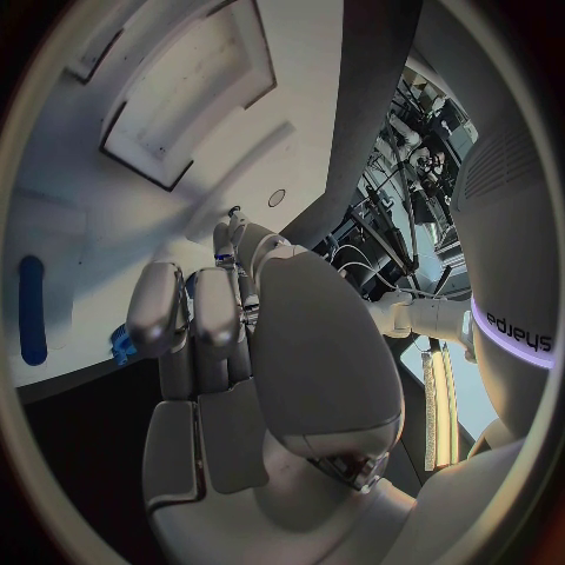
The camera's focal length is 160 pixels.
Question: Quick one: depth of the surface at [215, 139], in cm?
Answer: ~7.5 centimeters

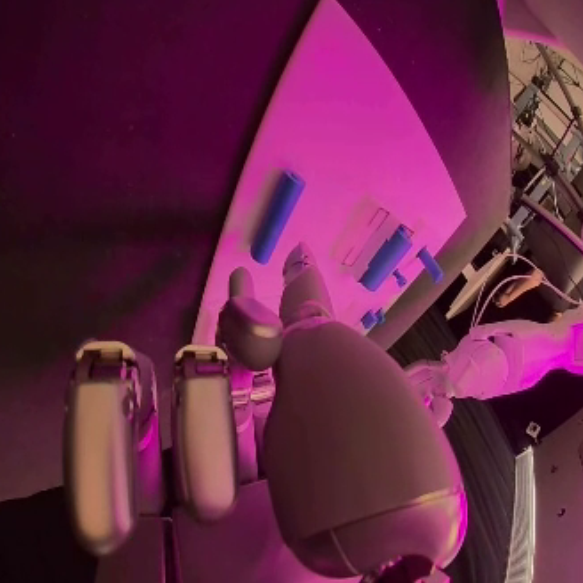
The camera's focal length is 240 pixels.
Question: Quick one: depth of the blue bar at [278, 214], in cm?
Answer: ~13.5 centimeters

